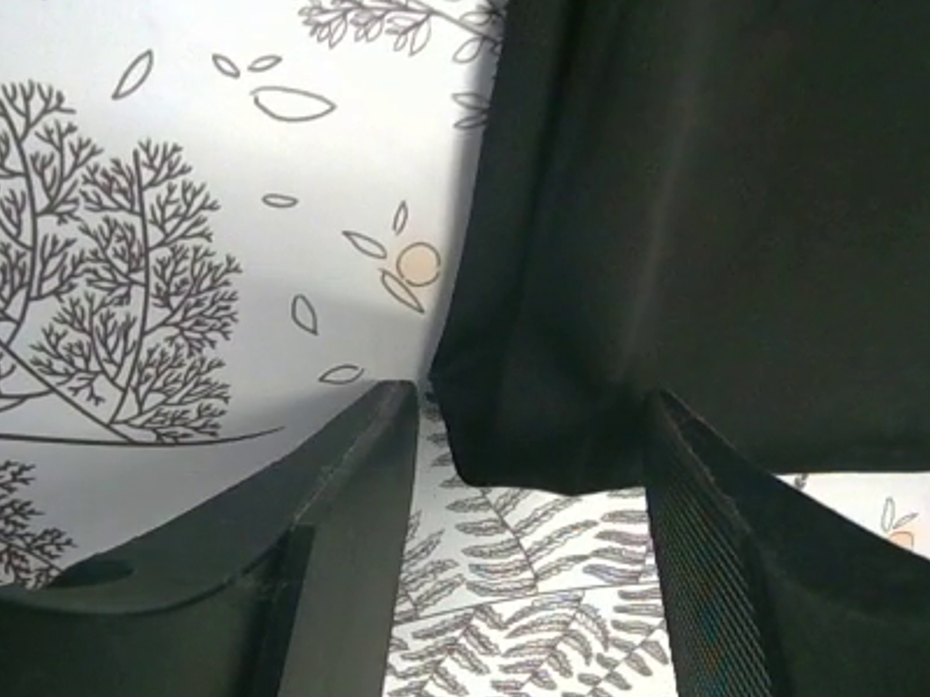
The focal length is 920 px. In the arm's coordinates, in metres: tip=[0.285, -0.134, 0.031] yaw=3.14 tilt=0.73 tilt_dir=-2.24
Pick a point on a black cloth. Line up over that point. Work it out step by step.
Black cloth: at (886, 155)
Going straight down, the gripper lands at: (505, 390)
Offset right in the picture ≈ 0.081 m
Offset up in the picture ≈ 0.034 m
Picture right, in the arm's axes = (cos(yaw), sin(yaw)) = (cos(3.14), sin(3.14)) = (-1.000, 0.002)
Picture up, in the arm's axes = (-sin(yaw), cos(yaw)) = (-0.002, -1.000)
Move = offset right × picture right + offset up × picture up = 0.081 × (-1.000, 0.002) + 0.034 × (-0.002, -1.000) = (-0.081, -0.034) m
New position = tip + move = (0.285, -0.134) + (-0.081, -0.034) = (0.204, -0.168) m
Length of the move = √((-0.081)² + (-0.034)²) = 0.088 m
Lined up before the move (within 0.02 m)? 0.088 ≥ 0.02, so no
